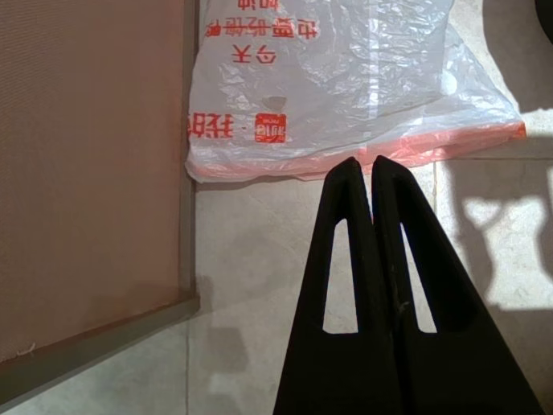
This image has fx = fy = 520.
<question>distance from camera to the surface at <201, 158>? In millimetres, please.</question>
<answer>594 millimetres</answer>
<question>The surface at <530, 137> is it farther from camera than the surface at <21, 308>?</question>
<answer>yes</answer>
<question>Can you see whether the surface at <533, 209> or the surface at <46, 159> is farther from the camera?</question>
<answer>the surface at <533, 209></answer>
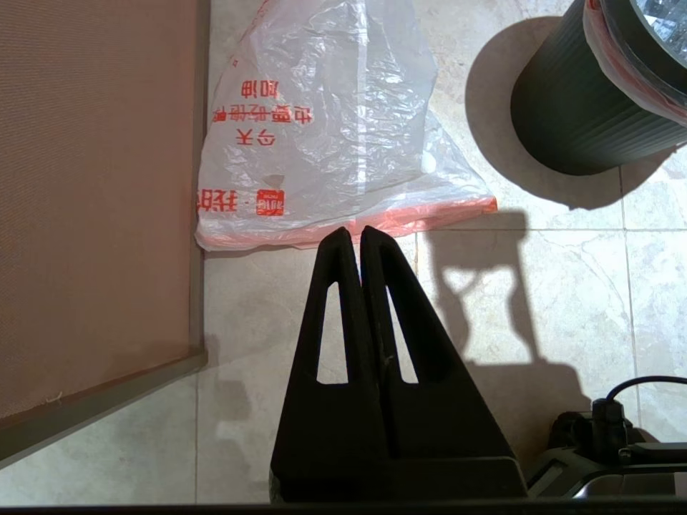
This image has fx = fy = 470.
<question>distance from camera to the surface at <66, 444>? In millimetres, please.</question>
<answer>607 millimetres</answer>
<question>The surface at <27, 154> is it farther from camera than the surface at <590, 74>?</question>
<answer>no</answer>
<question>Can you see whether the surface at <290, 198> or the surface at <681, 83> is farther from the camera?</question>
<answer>the surface at <290, 198></answer>
